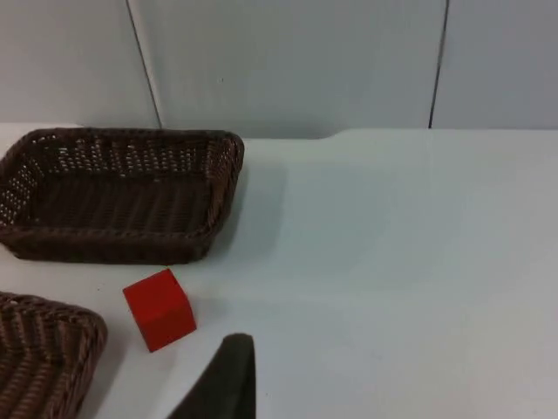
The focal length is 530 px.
Judging by depth only, is the red cube at (x=159, y=309) nearer to the viewer than the spot at pixel (x=196, y=256)?
Answer:
Yes
Judging by depth only, is the spot at pixel (x=486, y=335) nearer to the viewer than the spot at pixel (x=218, y=91)?
Answer:
Yes
Judging by depth only, is the spot at pixel (x=280, y=339) nearer to the viewer than the spot at pixel (x=211, y=135)?
Answer:
Yes
